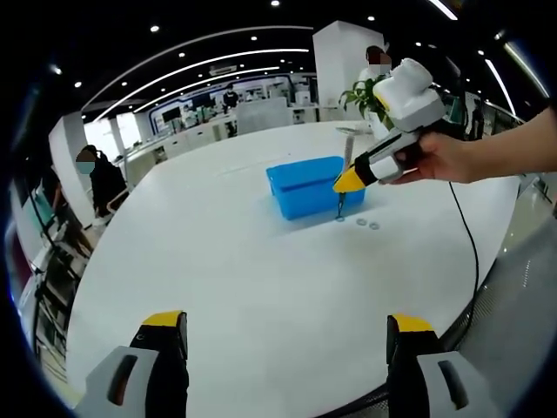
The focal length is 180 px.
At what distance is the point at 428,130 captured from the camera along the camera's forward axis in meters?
0.137

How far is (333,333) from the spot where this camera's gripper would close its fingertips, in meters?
0.083

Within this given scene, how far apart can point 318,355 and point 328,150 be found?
1.921ft

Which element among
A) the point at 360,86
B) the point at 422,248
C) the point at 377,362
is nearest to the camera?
the point at 377,362

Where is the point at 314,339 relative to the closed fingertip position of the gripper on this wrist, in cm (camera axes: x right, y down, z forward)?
(2.3, 5.7, 4.6)

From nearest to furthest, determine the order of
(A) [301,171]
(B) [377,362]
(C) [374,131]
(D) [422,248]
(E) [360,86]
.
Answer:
(B) [377,362], (D) [422,248], (A) [301,171], (E) [360,86], (C) [374,131]

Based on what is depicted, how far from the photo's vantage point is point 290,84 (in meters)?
4.009

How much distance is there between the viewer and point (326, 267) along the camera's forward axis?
0.229 meters

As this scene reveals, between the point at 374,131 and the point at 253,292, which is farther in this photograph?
the point at 374,131

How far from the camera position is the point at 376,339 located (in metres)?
0.149

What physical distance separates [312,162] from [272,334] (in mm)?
328

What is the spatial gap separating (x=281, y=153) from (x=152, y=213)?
0.445 m

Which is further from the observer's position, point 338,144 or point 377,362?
point 338,144

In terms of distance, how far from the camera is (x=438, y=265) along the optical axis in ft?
0.652

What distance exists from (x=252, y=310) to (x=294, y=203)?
6.63 inches

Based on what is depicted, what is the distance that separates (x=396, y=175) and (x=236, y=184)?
369 millimetres

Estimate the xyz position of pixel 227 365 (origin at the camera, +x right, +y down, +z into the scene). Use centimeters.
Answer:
(-6.3, 14.5, 14.3)

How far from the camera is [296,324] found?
0.581 ft

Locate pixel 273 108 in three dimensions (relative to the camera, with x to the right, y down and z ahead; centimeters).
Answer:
(-13.5, -106.2, 142.1)

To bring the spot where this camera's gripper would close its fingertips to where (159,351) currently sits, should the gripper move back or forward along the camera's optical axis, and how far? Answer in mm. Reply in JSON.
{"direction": "back", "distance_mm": 64}

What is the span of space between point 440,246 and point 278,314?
0.266m

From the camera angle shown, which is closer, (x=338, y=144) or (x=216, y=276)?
(x=216, y=276)

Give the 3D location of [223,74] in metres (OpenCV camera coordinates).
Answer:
(-1.765, -4.084, 3.480)

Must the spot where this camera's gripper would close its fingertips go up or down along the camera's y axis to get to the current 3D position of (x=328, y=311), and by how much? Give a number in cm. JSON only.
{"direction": "down", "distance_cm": 3.5}

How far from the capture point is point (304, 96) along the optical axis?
2.713 metres

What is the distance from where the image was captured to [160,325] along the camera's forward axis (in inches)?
2.69

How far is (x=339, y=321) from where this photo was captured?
173 millimetres
